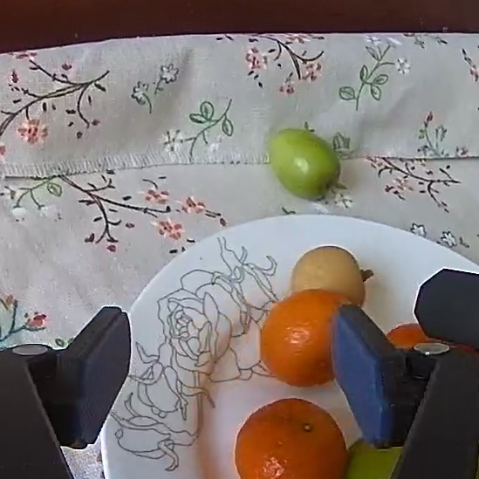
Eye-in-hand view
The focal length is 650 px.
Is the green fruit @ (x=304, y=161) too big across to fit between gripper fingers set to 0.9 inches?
yes

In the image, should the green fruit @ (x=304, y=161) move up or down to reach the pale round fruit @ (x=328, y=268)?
down

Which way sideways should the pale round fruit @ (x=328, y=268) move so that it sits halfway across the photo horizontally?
left

